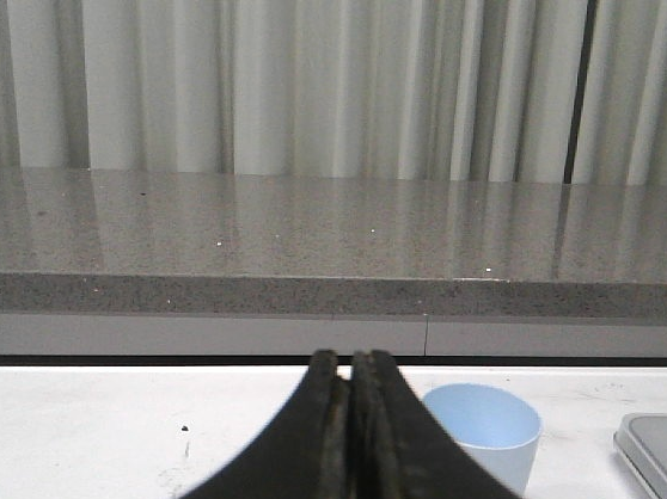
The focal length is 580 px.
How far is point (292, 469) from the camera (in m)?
0.075
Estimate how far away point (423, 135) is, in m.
1.123
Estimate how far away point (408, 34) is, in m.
1.047
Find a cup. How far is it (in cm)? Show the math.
Location: (488, 433)
Edges: (449, 385), (534, 460)
Apparent size = √((534 - 449)² + (460 - 385)²) = 113 px
True size ≈ 7.6 cm
Depth = focal length · true size / apparent size = 580 · 7.6 / 113 = 39.0 cm
